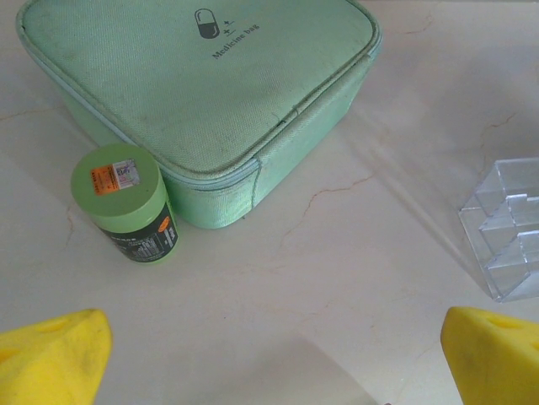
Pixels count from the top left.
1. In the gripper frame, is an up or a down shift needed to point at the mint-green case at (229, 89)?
It's up.
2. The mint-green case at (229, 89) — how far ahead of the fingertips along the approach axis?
Close to 0.191 meters.
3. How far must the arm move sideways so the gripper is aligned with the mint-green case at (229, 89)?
For the mint-green case at (229, 89): 0.033 meters left.
